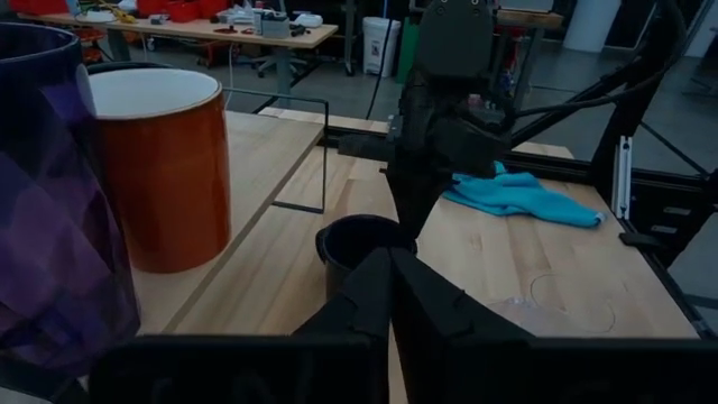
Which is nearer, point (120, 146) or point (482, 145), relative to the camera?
point (120, 146)

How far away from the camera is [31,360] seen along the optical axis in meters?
0.16

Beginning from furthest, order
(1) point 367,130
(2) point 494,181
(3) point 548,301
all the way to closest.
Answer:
(1) point 367,130 → (2) point 494,181 → (3) point 548,301

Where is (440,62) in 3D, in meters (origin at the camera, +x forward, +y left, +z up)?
(0.290, -0.063, 0.115)

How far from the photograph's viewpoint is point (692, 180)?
73.3cm

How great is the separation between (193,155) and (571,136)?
3.43 m

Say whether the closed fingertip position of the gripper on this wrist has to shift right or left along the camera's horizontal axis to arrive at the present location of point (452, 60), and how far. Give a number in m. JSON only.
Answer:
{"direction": "right", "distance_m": 0.063}

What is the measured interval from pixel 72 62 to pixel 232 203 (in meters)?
0.22

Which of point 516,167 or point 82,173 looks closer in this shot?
point 82,173

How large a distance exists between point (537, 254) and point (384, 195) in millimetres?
263

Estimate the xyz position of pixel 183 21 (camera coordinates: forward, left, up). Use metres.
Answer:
(2.370, 1.172, 1.209)

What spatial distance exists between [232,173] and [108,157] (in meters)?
0.18

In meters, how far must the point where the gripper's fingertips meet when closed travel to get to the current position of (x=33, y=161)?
0.12

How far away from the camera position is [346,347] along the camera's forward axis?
1.35 inches

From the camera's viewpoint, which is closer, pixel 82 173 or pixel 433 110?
pixel 82 173

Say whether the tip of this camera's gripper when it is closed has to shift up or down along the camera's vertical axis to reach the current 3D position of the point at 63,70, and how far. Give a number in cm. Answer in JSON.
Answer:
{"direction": "up", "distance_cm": 6.4}

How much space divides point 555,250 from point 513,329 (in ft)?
1.85

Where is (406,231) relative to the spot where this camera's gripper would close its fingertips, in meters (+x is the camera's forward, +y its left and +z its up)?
(0.284, -0.039, -0.009)

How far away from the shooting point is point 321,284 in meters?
0.46

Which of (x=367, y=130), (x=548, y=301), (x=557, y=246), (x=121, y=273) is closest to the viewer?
(x=121, y=273)

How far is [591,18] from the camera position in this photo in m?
4.87

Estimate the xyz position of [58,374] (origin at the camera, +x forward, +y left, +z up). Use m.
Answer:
(0.158, 0.133, -0.074)

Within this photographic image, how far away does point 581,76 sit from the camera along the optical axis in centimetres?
442.6

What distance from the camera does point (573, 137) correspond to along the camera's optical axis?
3015 mm

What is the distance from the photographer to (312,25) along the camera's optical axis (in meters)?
2.48

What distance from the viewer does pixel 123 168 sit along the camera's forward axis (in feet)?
0.65

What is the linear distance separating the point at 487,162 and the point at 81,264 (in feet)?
1.01
